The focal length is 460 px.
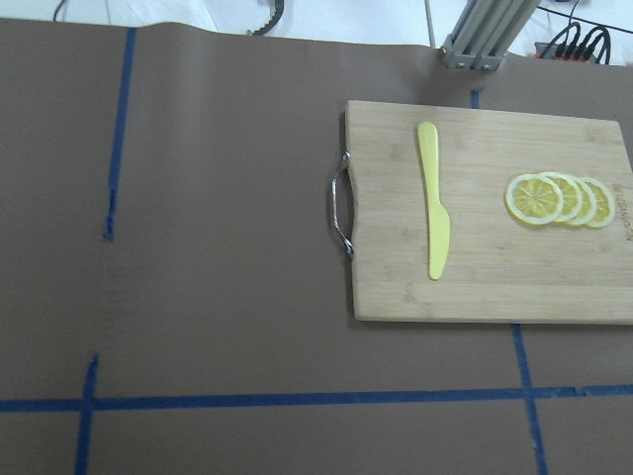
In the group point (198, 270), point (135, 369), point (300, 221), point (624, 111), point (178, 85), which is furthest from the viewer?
point (624, 111)

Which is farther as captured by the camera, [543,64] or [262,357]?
[543,64]

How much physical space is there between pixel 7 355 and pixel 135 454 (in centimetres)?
14.1

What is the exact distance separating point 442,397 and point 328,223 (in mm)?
200

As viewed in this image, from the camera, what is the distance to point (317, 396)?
0.417m

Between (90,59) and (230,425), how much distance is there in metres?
0.412

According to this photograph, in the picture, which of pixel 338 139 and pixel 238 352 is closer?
pixel 238 352

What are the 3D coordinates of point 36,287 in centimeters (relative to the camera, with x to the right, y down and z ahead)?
(-25.6, 4.3, 41.8)

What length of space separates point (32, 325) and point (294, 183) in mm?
277

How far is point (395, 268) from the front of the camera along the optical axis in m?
0.451

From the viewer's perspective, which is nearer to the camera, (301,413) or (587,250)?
(301,413)

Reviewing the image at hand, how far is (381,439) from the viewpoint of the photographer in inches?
16.18

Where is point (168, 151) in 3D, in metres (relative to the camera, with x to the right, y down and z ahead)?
(-0.154, -0.092, 0.479)

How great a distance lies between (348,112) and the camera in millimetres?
507

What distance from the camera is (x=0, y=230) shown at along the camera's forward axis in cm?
43.1

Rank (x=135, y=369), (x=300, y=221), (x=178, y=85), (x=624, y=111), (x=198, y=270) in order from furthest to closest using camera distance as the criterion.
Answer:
1. (x=624, y=111)
2. (x=178, y=85)
3. (x=300, y=221)
4. (x=198, y=270)
5. (x=135, y=369)

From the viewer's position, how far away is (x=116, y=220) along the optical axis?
44.8 cm

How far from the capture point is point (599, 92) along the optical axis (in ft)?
1.891

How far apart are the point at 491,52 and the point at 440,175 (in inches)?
6.75

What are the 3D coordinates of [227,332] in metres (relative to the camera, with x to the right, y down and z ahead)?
(-0.082, 0.086, 0.426)

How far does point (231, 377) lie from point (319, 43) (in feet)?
1.286

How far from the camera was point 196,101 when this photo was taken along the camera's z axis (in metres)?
0.503

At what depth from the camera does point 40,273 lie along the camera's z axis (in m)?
0.423
